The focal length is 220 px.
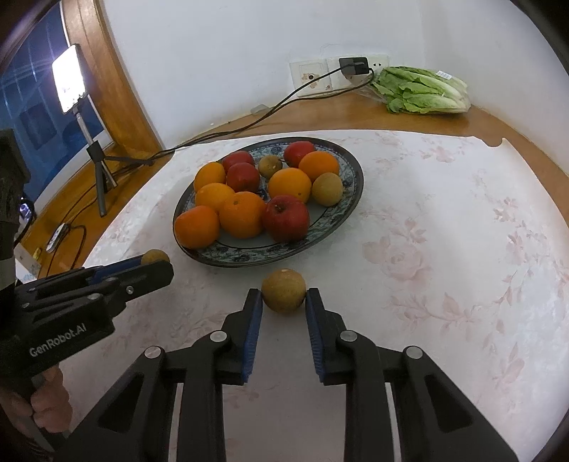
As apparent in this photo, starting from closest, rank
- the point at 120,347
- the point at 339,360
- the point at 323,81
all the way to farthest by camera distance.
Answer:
the point at 339,360, the point at 120,347, the point at 323,81

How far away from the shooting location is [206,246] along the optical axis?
152mm

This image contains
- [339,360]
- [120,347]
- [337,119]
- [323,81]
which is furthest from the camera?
[323,81]

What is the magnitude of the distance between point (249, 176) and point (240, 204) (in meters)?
0.05

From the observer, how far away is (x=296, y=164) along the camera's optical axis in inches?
7.61

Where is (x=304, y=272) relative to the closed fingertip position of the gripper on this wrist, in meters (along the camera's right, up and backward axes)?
(0.012, 0.014, -0.013)

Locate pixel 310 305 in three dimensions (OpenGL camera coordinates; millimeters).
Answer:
(12, -32, -103)

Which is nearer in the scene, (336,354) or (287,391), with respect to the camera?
(336,354)

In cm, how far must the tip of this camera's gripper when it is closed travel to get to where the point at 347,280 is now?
3.9

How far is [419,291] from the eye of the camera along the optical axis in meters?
0.11

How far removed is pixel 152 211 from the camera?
0.796 ft

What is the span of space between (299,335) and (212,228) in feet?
0.30

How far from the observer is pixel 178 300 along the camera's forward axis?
0.15 metres

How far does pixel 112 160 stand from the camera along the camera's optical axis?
358 mm

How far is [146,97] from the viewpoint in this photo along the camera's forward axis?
1.058ft

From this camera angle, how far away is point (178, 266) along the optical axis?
0.17 meters

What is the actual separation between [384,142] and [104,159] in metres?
0.50

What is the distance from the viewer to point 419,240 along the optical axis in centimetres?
13.5

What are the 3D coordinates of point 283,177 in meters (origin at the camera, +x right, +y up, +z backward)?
(-0.001, 0.045, -0.159)

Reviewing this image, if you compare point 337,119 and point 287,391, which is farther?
point 337,119

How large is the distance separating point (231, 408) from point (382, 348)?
89 mm

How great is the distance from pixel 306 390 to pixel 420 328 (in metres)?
0.07

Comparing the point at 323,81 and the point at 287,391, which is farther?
the point at 323,81

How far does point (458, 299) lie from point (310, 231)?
11.2 cm

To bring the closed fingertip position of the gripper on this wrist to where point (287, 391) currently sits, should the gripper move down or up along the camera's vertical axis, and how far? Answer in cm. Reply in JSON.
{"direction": "down", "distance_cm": 4.5}

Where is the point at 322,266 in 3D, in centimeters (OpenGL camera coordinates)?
(2.4, -1.8, -14.2)

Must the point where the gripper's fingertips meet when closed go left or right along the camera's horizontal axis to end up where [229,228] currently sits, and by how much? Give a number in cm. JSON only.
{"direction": "left", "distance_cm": 4.0}
